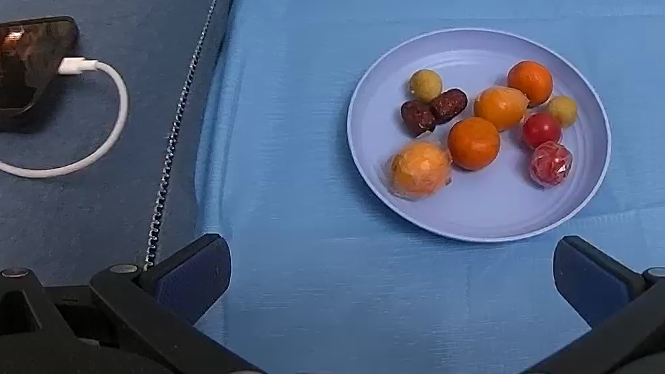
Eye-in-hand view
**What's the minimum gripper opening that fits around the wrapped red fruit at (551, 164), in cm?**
3.2 centimetres

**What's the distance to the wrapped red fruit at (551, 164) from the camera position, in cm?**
33.9 centimetres

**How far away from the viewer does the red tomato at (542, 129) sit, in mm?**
353 millimetres

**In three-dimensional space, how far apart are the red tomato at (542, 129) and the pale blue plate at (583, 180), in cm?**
4.9 centimetres

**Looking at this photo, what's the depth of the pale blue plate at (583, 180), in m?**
0.345 metres

